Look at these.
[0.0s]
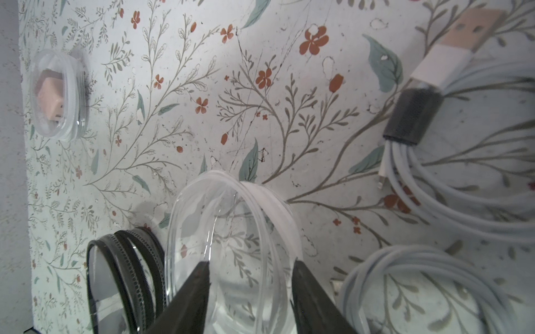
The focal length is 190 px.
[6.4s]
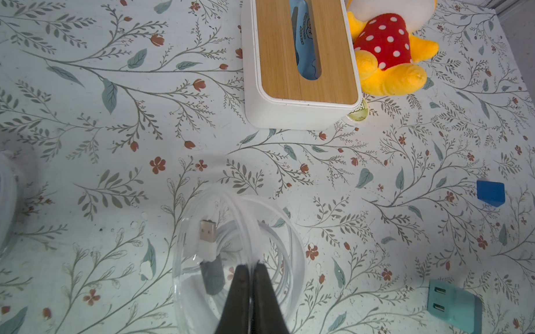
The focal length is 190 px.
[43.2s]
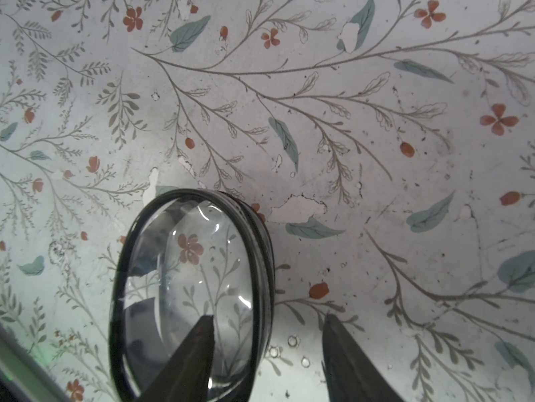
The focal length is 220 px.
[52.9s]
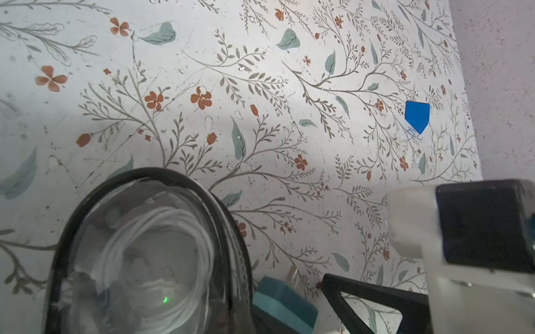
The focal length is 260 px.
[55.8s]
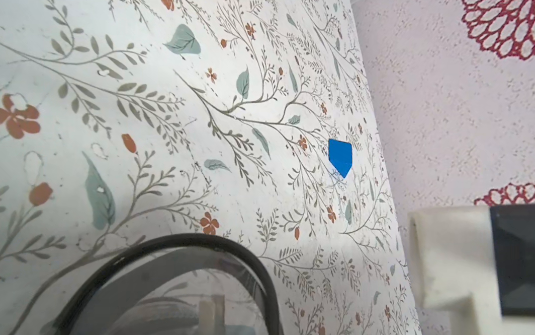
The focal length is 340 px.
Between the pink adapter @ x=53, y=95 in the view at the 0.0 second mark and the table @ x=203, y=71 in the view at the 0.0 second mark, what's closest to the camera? table
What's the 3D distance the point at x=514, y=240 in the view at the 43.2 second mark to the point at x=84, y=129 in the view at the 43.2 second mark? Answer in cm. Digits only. 27.1
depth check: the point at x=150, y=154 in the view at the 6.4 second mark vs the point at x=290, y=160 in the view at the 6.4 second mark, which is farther point at x=290, y=160 in the view at the 6.4 second mark
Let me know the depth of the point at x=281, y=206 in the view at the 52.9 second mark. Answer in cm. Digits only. 21.4
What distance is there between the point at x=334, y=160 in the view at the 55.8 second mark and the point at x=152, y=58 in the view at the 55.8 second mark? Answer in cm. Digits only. 23.2
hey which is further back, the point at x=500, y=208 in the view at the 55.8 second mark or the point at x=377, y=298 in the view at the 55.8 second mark point at x=377, y=298 in the view at the 55.8 second mark
